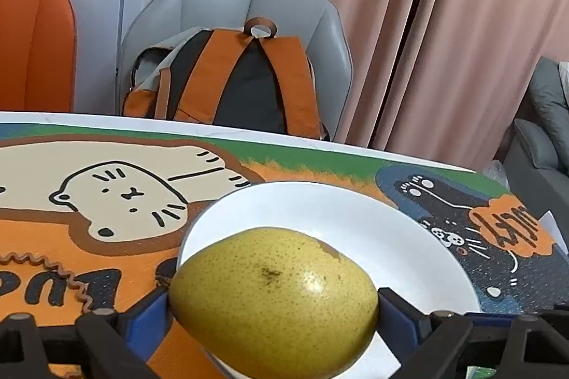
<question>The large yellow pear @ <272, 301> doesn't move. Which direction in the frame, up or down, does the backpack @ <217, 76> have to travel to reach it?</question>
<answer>down</answer>
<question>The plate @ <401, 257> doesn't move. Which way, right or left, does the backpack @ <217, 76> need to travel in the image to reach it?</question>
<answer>right</answer>
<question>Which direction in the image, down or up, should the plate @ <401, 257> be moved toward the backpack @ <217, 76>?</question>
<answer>up</answer>
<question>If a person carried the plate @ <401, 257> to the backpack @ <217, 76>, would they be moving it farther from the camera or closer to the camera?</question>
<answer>farther</answer>
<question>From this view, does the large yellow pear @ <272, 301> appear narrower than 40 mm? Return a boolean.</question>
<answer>false</answer>
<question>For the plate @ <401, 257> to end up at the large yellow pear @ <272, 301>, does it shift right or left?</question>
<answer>left</answer>
